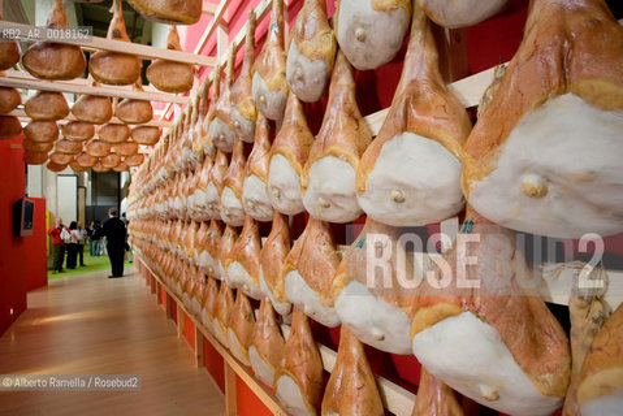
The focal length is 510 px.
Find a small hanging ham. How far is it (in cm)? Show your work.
Pixel: (416, 143)
Endpoints: (406, 224), (422, 11)
Span in the image = √((422 − 406)² + (224 − 11)²) = 214 px
Real span ≈ 60.2 cm
Depth = focal length × real span / span in the image = 510 × 60.2 / 214 = 143.5 cm
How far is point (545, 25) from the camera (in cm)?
113.2
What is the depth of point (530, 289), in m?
1.24
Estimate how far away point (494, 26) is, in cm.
156.0
